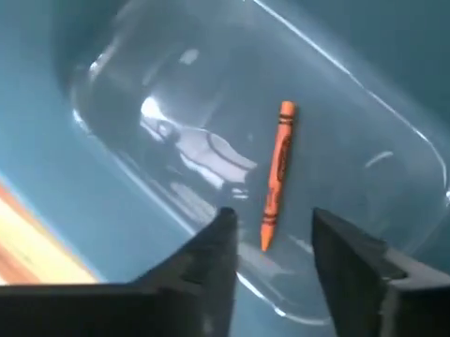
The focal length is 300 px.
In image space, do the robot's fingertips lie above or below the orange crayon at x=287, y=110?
Below.
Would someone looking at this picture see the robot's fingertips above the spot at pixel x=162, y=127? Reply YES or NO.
NO.
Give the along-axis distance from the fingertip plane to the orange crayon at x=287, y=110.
4 in.
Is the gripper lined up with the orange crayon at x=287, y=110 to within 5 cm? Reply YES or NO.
YES.
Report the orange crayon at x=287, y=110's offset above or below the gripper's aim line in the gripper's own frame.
1 in up.
